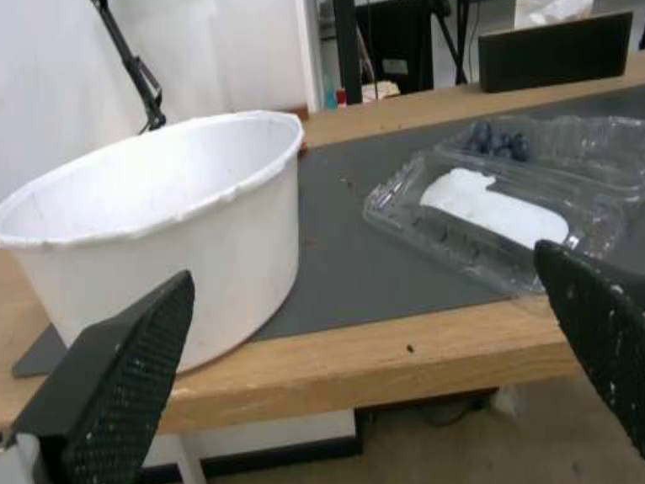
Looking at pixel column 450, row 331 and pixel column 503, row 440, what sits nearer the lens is pixel column 450, row 331.
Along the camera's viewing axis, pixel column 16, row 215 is 29.1 centimetres out.
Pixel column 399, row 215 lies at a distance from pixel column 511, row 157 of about 13.0 centimetres.
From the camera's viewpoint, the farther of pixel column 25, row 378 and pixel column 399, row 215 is pixel column 399, row 215.
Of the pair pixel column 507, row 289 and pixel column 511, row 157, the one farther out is pixel column 511, row 157.
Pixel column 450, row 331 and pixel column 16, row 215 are 30.8 centimetres apart.
